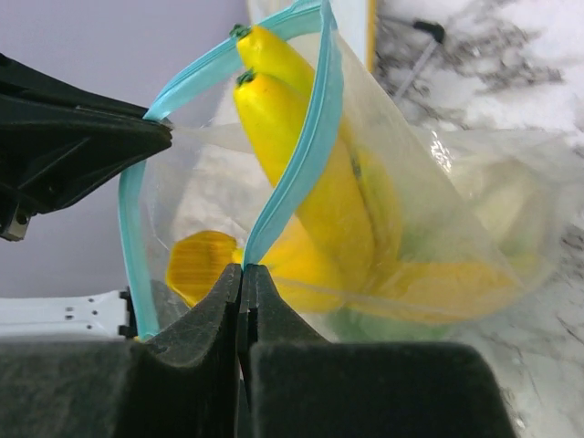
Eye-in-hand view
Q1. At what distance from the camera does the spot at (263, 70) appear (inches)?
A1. 6.0 in

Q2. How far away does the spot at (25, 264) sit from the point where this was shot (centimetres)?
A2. 66.8 cm

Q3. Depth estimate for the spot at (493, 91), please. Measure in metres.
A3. 0.384 m

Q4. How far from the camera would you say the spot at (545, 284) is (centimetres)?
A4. 31.9 cm

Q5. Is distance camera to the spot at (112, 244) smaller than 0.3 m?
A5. no

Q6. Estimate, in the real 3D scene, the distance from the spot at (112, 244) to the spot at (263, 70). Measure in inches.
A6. 27.6 in

